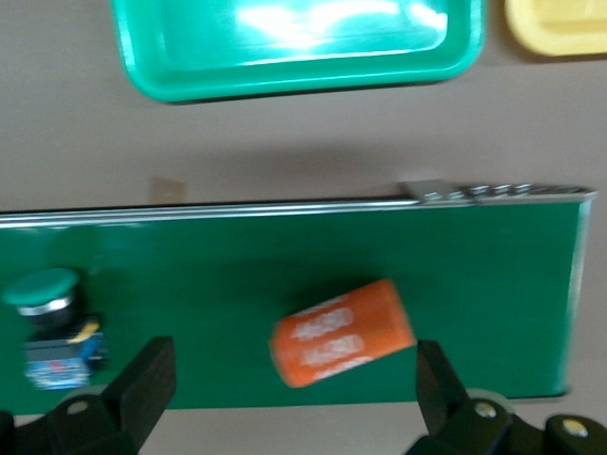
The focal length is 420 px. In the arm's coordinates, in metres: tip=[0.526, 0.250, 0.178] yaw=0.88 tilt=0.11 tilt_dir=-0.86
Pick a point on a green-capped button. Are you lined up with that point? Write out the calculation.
Green-capped button: at (47, 327)
Where the gripper would land: (311, 252)
Offset right in the image ≈ -0.165 m
Offset up in the image ≈ -0.037 m
Image right, in the arm's axes = (cos(yaw), sin(yaw)) = (cos(0.88), sin(0.88)) = (0.637, 0.771)
Image up, in the arm's axes = (-sin(yaw), cos(yaw)) = (-0.771, 0.637)
Move = offset right × image right + offset up × image up = -0.165 × (0.637, 0.771) + (-0.037) × (-0.771, 0.637) = (-0.077, -0.151) m
New position = tip + move = (0.526, 0.250) + (-0.077, -0.151) = (0.449, 0.099) m
Distance to move = √((-0.077)² + (-0.151)²) = 0.169 m
Lined up (within 0.02 m)? 0.169 ≥ 0.02, so no
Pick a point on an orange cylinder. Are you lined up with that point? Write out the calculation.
Orange cylinder: at (343, 331)
Where the gripper would land: (311, 252)
Offset right in the image ≈ 0.020 m
Offset up in the image ≈ -0.032 m
Image right, in the arm's axes = (cos(yaw), sin(yaw)) = (cos(0.88), sin(0.88)) = (0.637, 0.771)
Image up, in the arm's axes = (-sin(yaw), cos(yaw)) = (-0.771, 0.637)
Move = offset right × image right + offset up × image up = 0.020 × (0.637, 0.771) + (-0.032) × (-0.771, 0.637) = (0.037, -0.005) m
New position = tip + move = (0.526, 0.250) + (0.037, -0.005) = (0.563, 0.245) m
Distance to move = √(0.037² + (-0.005)²) = 0.037 m
Lined up (within 0.02 m)? 0.037 ≥ 0.02, so no
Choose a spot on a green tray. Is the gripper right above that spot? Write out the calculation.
Green tray: at (291, 18)
Where the gripper would land: (311, 252)
Offset right in the image ≈ -0.013 m
Offset up in the image ≈ 0.159 m
Image right, in the arm's axes = (cos(yaw), sin(yaw)) = (cos(0.88), sin(0.88)) = (0.637, 0.771)
Image up, in the arm's axes = (-sin(yaw), cos(yaw)) = (-0.771, 0.637)
Move = offset right × image right + offset up × image up = -0.013 × (0.637, 0.771) + 0.159 × (-0.771, 0.637) = (-0.131, 0.091) m
New position = tip + move = (0.526, 0.250) + (-0.131, 0.091) = (0.395, 0.341) m
Distance to move = √((-0.131)² + 0.091²) = 0.160 m
Lined up (within 0.02 m)? 0.160 ≥ 0.02, so no
